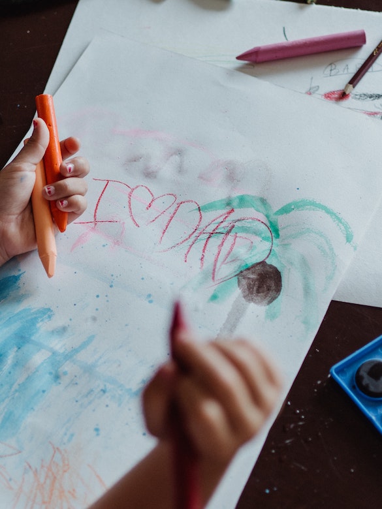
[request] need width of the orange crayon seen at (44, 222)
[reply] The span of the orange crayon seen at (44, 222) from edge to edge is 12 mm.
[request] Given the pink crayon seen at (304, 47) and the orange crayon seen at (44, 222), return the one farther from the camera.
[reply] Out of the pink crayon seen at (304, 47) and the orange crayon seen at (44, 222), the one further from the camera is the pink crayon.
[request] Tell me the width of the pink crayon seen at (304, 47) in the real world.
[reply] The breadth of the pink crayon seen at (304, 47) is about 12 mm.
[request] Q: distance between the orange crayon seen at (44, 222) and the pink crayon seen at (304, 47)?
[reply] The direct distance between the orange crayon seen at (44, 222) and the pink crayon seen at (304, 47) works out to 252 mm.
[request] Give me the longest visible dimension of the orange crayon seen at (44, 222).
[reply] Based on the photo, the length of the orange crayon seen at (44, 222) is estimated at 96 mm.
